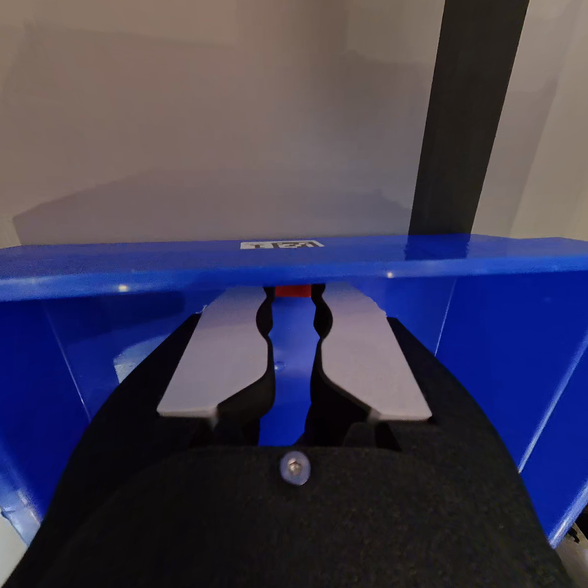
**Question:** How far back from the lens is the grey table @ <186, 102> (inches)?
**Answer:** Approx. 4.8 in.

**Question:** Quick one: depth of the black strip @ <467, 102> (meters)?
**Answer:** Approx. 0.144 m.

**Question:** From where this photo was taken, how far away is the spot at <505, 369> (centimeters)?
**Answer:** Approx. 15.8 cm.

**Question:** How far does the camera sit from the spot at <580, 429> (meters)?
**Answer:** Approx. 0.127 m.

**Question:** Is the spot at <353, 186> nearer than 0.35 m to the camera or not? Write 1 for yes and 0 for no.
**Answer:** 1

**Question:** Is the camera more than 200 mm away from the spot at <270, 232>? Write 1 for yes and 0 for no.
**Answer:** 0

